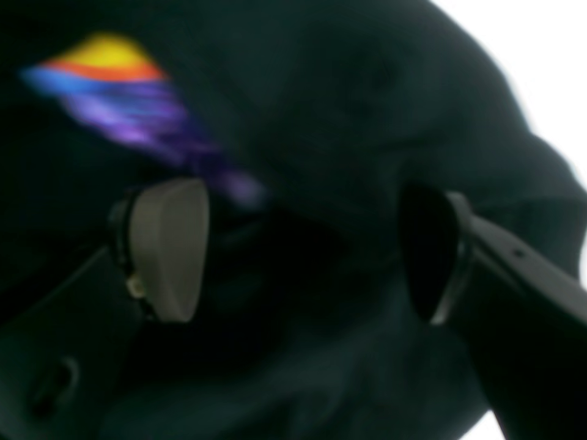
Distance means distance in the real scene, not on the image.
The straight-line distance between the point at x=532, y=65 and the point at x=517, y=41 is 0.017 m.
The distance separating the point at x=526, y=90 and the point at x=584, y=135 is roughly 0.047 m.
Measured from the camera, the point at x=532, y=65 is 0.199 m away.
From the viewpoint of this photo, the point at x=560, y=59 is 0.203 m away.
The point at x=526, y=90 lies at roughly 0.196 m from the camera.
